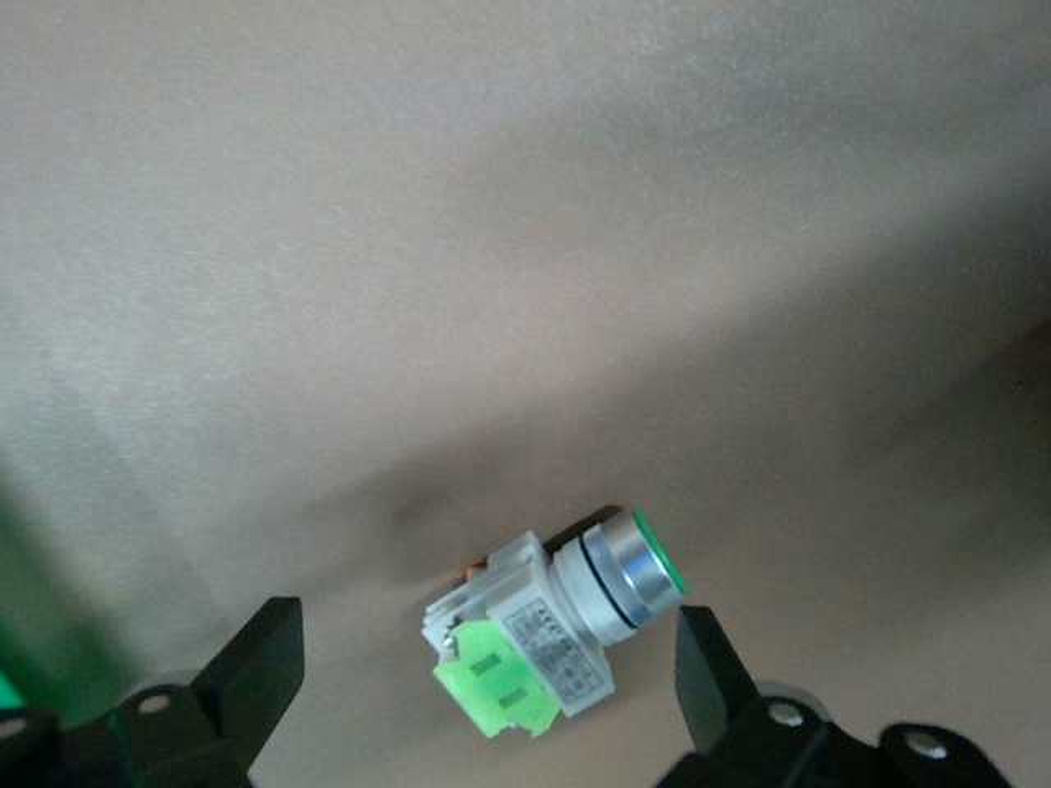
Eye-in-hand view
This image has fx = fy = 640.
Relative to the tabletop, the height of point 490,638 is three centimetres.
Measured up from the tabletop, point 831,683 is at zero centimetres.
